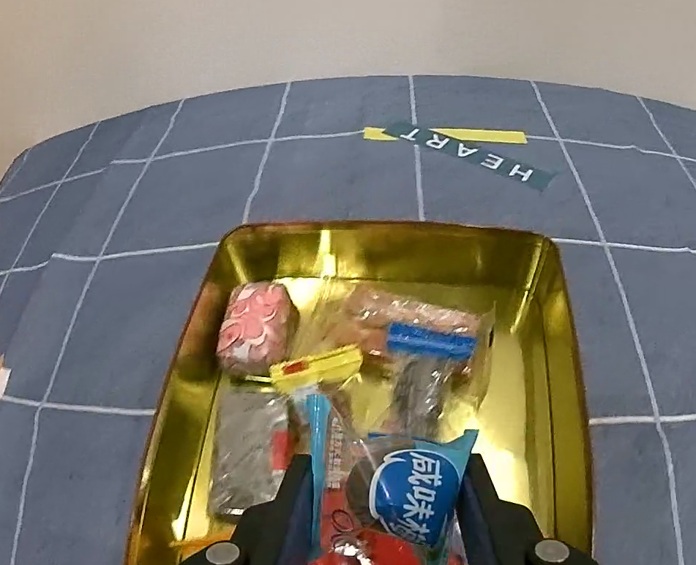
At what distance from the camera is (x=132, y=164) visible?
1.295 feet

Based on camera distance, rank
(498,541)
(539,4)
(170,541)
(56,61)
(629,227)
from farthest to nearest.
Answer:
(56,61) > (539,4) > (629,227) > (170,541) > (498,541)

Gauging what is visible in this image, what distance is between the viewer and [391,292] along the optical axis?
25.5cm

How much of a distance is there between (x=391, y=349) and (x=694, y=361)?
0.183 meters

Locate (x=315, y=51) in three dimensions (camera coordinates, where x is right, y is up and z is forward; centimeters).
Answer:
(-3.8, 23.9, 42.1)

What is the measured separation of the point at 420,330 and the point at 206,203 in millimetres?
210

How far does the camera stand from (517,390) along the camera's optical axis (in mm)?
211

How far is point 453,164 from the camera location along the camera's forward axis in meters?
0.331

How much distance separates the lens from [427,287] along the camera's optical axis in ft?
0.834

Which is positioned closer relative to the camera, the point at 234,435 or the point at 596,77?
the point at 234,435

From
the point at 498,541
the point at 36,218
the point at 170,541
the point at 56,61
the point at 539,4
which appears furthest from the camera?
the point at 56,61

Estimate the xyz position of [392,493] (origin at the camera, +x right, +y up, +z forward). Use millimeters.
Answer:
(10, -51, 100)

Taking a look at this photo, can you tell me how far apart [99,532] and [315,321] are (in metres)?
0.168

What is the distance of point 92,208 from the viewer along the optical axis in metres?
0.362

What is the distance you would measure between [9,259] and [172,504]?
0.328 metres

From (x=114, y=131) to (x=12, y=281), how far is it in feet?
0.698

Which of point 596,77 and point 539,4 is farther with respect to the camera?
point 596,77

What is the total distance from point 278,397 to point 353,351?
0.040m

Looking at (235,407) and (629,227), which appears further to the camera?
(629,227)

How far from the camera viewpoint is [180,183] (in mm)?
358

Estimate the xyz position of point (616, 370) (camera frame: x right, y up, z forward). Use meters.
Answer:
(0.146, -0.044, 0.211)

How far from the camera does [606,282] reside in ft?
0.814

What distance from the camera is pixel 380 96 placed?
1.339ft
